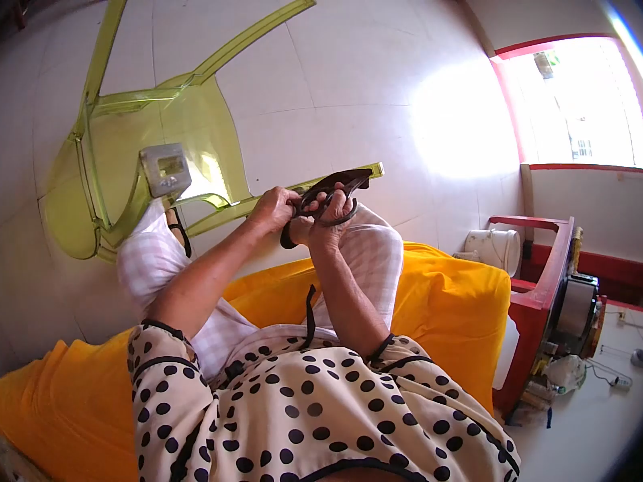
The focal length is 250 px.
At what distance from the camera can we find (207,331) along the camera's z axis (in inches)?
13.53

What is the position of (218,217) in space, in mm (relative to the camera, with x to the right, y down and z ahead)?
(-322, -76, 728)

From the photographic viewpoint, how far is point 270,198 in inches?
15.57

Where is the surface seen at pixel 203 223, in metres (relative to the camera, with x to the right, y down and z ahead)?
(-0.376, -0.058, 0.723)

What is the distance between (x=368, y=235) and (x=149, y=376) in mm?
447

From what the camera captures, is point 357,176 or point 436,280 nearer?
point 357,176

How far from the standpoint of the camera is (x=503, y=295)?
497 mm

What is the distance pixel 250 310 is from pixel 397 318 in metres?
0.35

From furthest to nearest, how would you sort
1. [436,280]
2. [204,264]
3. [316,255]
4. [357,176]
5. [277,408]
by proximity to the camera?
[436,280] → [357,176] → [316,255] → [204,264] → [277,408]

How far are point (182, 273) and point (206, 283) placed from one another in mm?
36

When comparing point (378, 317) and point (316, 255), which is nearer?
point (378, 317)

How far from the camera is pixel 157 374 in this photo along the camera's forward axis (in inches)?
7.25

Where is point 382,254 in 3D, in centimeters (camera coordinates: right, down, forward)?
(11.9, 2.6, 47.6)

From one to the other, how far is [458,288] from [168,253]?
2.071 ft

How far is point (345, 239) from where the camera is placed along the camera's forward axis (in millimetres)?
541

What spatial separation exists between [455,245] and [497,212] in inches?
32.03

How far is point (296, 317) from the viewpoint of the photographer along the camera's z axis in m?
0.49

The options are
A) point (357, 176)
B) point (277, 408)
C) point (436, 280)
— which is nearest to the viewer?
point (277, 408)

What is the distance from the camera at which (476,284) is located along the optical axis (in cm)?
53.8

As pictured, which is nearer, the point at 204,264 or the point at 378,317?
the point at 204,264

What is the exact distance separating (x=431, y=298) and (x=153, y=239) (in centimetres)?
60.9

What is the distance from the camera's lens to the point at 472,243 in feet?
4.72

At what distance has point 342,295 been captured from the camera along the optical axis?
38.1 cm
